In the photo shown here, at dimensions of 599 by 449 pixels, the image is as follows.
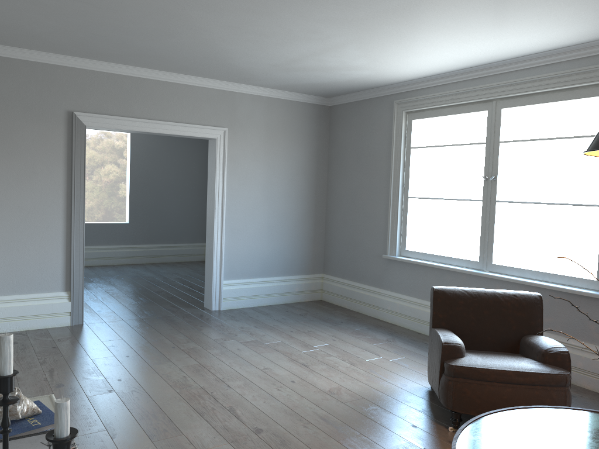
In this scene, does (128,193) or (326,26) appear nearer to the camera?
(326,26)

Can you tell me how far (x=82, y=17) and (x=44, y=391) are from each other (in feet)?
9.09

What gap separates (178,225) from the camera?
10.2 metres

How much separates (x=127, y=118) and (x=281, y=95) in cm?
198

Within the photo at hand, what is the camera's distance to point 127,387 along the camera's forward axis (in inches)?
150

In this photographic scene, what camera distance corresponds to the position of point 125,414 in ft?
11.0

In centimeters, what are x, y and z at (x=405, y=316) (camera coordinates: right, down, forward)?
(119, 107, 581)

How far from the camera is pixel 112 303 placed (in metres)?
6.44

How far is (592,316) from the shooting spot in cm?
413

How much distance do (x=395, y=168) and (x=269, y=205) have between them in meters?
1.68

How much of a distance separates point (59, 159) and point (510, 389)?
4.57 meters

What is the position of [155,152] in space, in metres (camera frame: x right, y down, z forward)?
(-2.73, -1.29, 9.83)

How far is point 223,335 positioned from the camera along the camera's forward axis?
5.24 metres

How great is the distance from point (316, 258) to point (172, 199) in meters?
4.13

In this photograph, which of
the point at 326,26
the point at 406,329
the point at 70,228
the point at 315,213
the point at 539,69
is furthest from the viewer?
the point at 315,213

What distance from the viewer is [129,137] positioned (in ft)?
31.5

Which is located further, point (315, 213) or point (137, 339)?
point (315, 213)

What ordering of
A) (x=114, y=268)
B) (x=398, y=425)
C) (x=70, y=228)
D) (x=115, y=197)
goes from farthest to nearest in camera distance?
1. (x=115, y=197)
2. (x=114, y=268)
3. (x=70, y=228)
4. (x=398, y=425)

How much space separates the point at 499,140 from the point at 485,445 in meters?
3.44

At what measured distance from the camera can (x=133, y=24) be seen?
407 cm

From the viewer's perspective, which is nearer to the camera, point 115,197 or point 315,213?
point 315,213

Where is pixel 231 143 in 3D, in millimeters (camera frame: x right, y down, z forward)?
(-818, -940, 6280)

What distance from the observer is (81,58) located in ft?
17.1
